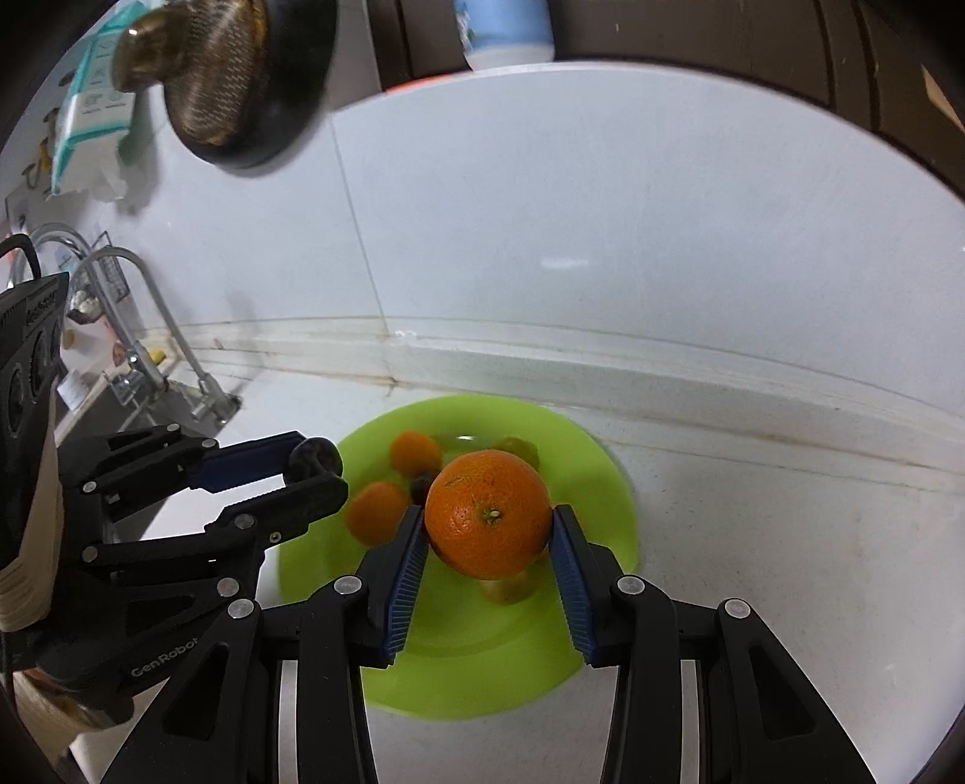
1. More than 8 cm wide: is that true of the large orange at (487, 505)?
Nope.
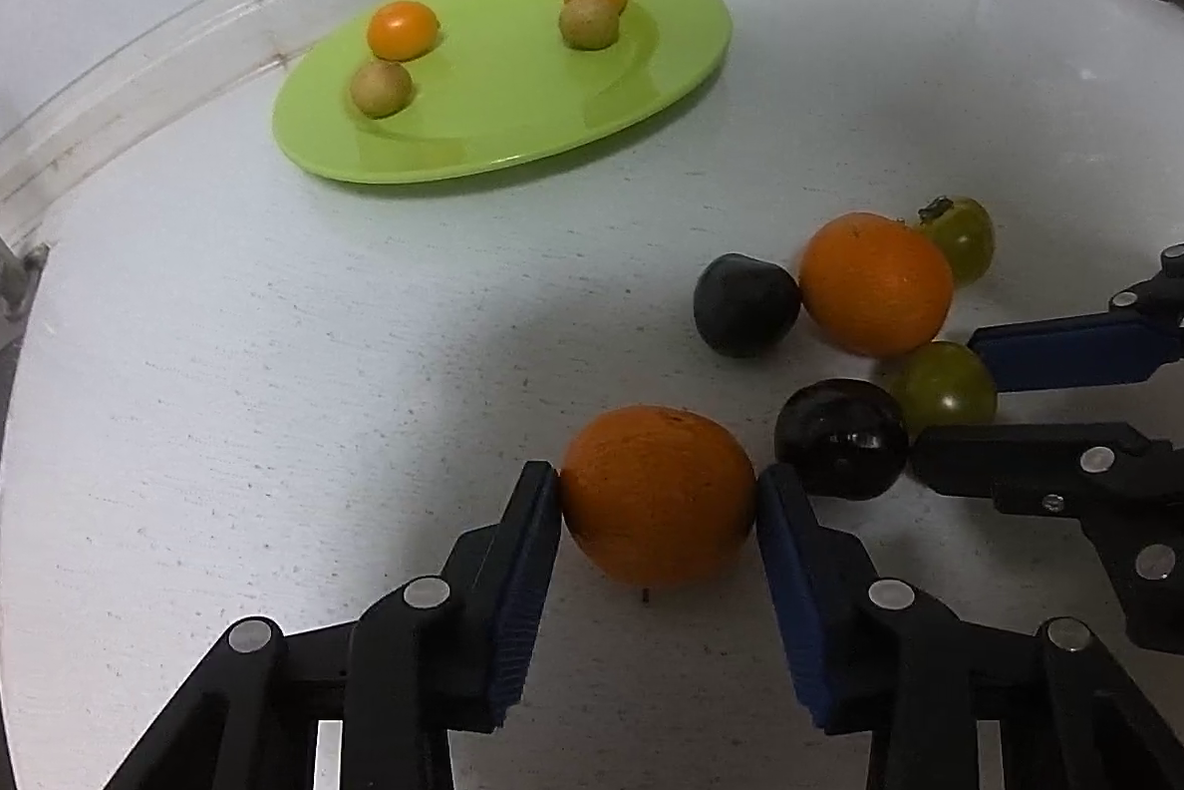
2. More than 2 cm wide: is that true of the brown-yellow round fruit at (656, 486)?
Yep.
